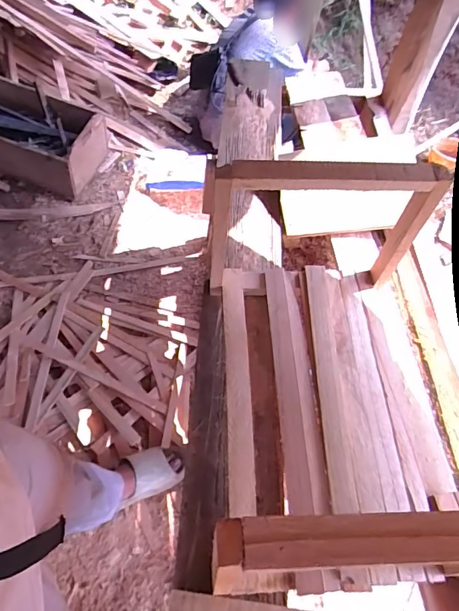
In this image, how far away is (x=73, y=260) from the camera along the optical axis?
165.7 cm

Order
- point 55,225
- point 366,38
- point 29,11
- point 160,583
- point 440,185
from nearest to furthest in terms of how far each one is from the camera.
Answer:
1. point 440,185
2. point 160,583
3. point 55,225
4. point 29,11
5. point 366,38

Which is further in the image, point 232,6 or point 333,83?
point 232,6

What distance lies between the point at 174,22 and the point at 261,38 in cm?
74.1

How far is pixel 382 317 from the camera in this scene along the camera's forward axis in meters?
0.815

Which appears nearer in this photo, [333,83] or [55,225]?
[333,83]

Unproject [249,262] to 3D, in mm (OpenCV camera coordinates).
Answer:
(40, -85, 887)

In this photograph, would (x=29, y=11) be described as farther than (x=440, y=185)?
Yes

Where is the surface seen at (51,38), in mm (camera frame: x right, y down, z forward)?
(-809, -1216, 2028)

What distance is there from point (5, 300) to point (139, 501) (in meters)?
0.836

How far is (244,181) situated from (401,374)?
1.428 feet

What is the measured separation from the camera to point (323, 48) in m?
2.300

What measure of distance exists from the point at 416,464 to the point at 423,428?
0.071 metres

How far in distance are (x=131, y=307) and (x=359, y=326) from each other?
3.183ft

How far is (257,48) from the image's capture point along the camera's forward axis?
1.689 meters

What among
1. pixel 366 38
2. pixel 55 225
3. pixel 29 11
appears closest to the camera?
pixel 55 225

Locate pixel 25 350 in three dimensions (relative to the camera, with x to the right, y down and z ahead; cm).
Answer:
(-65.1, 14.3, 142.5)

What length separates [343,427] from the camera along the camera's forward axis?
0.692 meters

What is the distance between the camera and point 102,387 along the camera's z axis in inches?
54.30

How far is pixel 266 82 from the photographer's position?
1.134m

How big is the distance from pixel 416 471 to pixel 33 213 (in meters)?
1.625

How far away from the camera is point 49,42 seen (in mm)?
2032

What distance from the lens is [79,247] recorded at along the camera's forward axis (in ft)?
5.581
